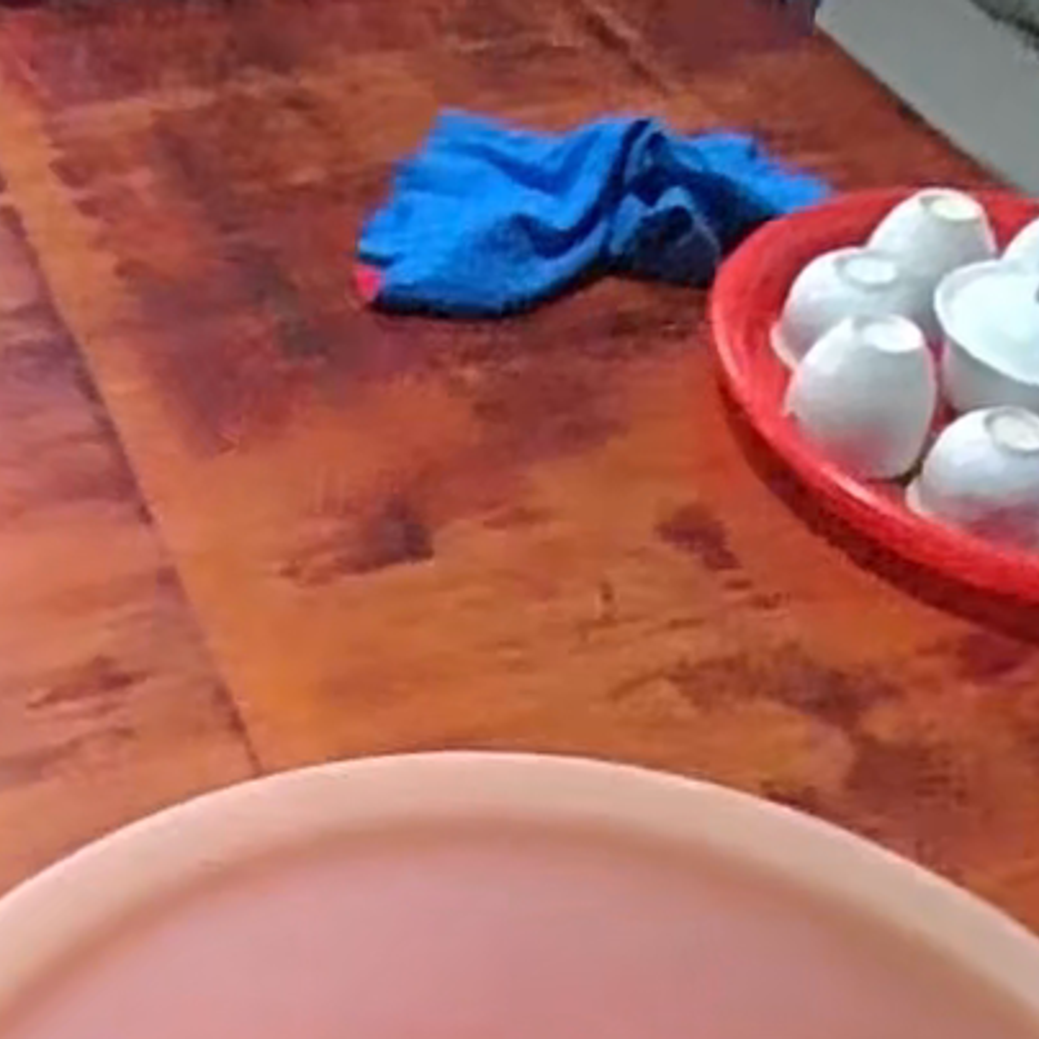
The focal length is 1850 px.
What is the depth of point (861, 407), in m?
0.682
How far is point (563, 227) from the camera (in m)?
0.801
